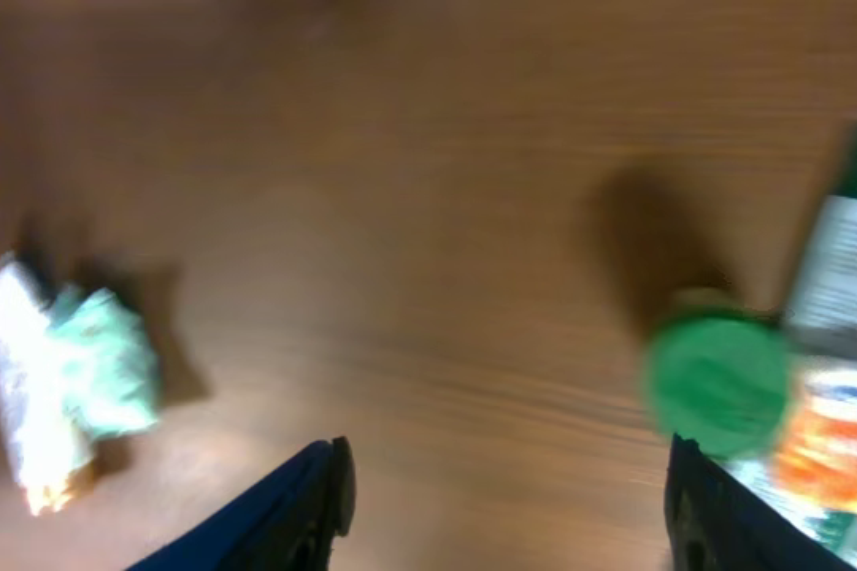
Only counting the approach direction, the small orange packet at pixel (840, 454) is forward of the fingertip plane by 0.136 m.
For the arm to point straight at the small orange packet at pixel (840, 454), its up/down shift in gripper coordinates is 0.122 m down.
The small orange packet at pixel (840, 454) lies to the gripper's right.
